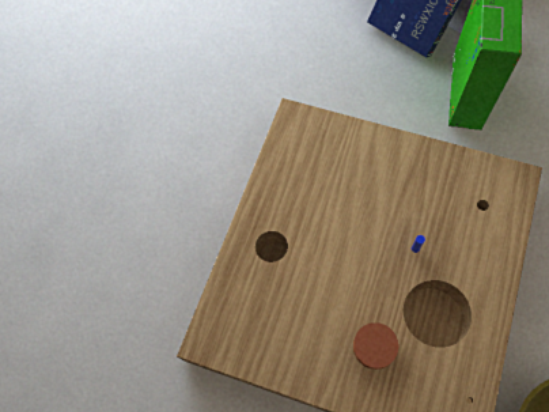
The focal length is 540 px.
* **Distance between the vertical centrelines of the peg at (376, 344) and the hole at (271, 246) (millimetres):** 96
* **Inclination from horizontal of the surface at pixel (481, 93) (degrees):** 90
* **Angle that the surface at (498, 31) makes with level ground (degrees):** 0
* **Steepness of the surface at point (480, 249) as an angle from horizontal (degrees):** 0
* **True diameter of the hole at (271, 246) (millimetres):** 23
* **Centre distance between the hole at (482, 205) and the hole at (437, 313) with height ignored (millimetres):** 85
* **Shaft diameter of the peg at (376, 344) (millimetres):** 28
